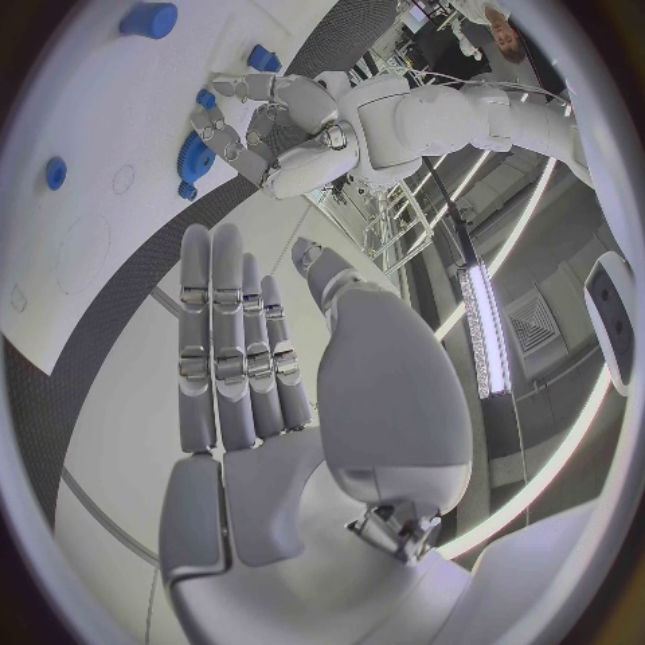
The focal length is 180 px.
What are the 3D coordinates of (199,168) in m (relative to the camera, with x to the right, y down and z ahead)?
(-0.143, -0.151, 0.164)

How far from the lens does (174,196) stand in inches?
6.85

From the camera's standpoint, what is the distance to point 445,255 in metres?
1.980

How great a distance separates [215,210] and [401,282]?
2.269m

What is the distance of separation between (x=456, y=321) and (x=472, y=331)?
1.494 meters

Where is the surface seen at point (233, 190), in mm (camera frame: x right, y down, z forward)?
(-195, -250, 359)

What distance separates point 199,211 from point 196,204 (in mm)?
27

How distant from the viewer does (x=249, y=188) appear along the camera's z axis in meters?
0.458

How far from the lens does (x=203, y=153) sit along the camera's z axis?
15.5 centimetres

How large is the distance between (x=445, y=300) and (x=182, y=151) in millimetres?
2414

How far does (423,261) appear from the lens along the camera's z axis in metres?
2.216

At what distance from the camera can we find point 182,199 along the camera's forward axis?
0.643 feet

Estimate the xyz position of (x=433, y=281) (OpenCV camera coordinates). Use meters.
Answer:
(1.523, -0.421, 2.037)

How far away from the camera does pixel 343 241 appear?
41.60 inches

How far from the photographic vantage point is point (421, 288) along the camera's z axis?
2.126 meters

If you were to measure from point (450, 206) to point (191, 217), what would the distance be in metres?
0.791

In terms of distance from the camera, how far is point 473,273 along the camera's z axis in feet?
1.562
